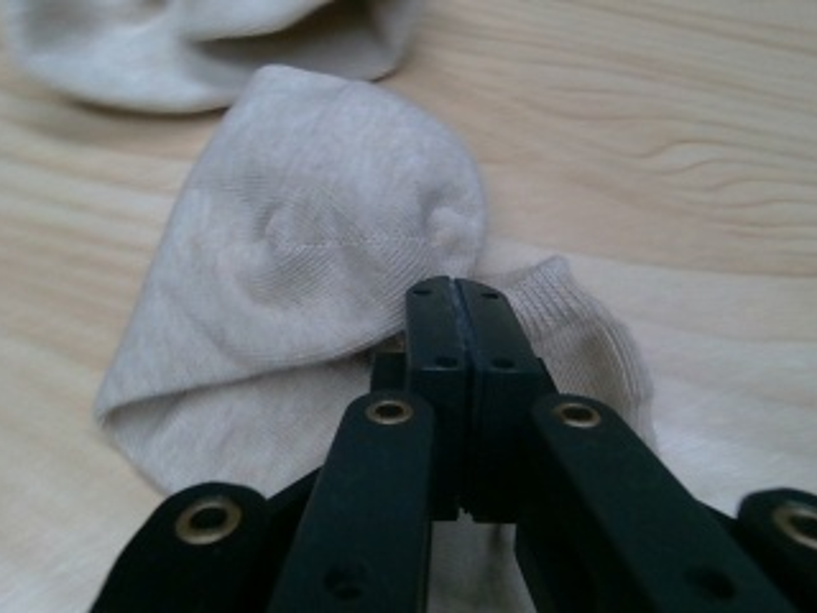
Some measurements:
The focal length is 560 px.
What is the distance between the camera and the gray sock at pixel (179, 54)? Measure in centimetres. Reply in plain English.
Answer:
Looking through the camera, the gray sock at pixel (179, 54) is about 15 centimetres away.
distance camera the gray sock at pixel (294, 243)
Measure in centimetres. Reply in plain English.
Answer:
In this image, the depth of the gray sock at pixel (294, 243) is roughly 12 centimetres.
